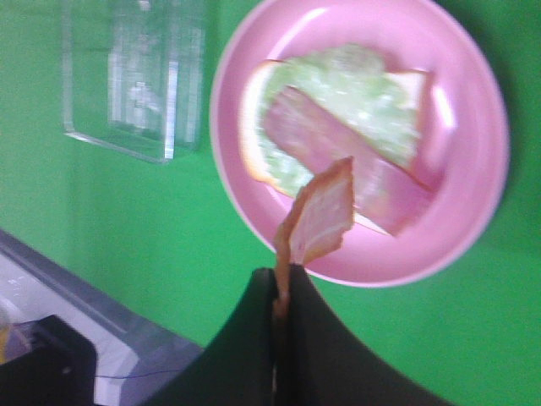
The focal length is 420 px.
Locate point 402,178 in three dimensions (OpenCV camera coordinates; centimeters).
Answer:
(8.5, -0.5, 27.1)

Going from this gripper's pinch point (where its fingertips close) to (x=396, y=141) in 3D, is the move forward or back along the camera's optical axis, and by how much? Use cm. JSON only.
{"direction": "forward", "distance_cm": 15.1}

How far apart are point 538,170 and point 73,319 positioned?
961 millimetres

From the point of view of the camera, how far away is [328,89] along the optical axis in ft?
0.944

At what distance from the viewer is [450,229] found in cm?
28.0

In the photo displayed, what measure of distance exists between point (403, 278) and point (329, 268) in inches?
2.25

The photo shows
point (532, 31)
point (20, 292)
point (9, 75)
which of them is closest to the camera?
point (532, 31)

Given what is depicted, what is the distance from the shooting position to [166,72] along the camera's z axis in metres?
0.390

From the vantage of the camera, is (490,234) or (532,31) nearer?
(532,31)

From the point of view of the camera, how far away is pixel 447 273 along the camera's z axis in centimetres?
29.7

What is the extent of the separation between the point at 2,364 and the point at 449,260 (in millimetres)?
496

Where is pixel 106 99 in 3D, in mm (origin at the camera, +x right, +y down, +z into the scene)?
(-168, -90, 437)

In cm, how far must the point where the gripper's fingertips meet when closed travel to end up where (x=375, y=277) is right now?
19.9

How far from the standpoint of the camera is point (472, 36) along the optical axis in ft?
0.872

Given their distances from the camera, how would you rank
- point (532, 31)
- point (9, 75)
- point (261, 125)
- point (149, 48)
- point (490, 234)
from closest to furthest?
point (532, 31) → point (490, 234) → point (261, 125) → point (149, 48) → point (9, 75)

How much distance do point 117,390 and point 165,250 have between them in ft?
1.958

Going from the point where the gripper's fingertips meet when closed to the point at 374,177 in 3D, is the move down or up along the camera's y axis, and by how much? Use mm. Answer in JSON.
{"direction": "up", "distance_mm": 38}

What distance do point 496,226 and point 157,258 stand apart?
1.052ft

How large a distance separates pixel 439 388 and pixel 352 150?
0.613 feet

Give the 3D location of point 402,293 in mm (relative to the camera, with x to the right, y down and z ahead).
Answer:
(98, 79, 316)

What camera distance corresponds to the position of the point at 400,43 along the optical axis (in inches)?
11.09

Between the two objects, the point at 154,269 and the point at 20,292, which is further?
the point at 20,292

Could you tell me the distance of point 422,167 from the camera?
0.954 ft

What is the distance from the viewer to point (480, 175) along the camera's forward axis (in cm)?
26.5

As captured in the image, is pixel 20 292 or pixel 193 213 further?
pixel 20 292

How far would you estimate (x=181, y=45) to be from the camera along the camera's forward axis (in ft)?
1.234

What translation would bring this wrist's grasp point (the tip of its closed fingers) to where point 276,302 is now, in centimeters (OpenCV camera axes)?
(0.1, -0.4, -1.9)
